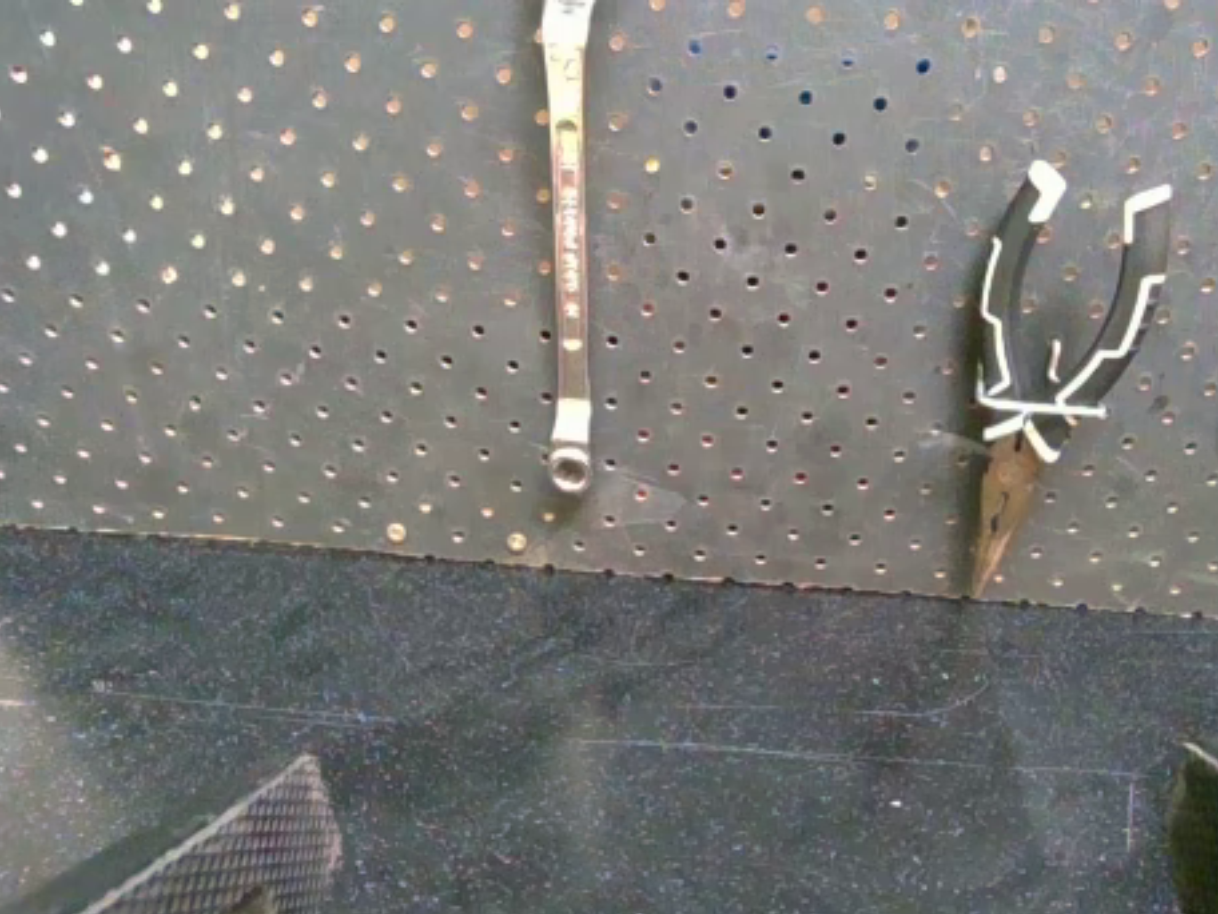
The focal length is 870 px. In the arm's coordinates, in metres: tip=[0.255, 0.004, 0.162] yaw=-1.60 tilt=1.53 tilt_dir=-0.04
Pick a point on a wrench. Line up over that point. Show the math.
Wrench: pixel (570, 241)
Spot straight below the gripper: below the picture
Offset right in the picture ≈ -0.072 m
Offset up in the picture ≈ 0.241 m
Picture right, in the arm's axes = (cos(yaw), sin(yaw)) = (cos(-1.60), sin(-1.60)) = (-0.029, -1.000)
Picture up, in the arm's axes = (-sin(yaw), cos(yaw)) = (1.000, -0.029)
Move = offset right × picture right + offset up × picture up = -0.072 × (-0.029, -1.000) + 0.241 × (1.000, -0.029) = (0.243, 0.065) m
New position = tip + move = (0.255, 0.004) + (0.243, 0.065) = (0.498, 0.069) m
Length of the move = √(0.243² + 0.065²) = 0.252 m
Lined up already (within 0.02 m)? 0.252 ≥ 0.02, so no
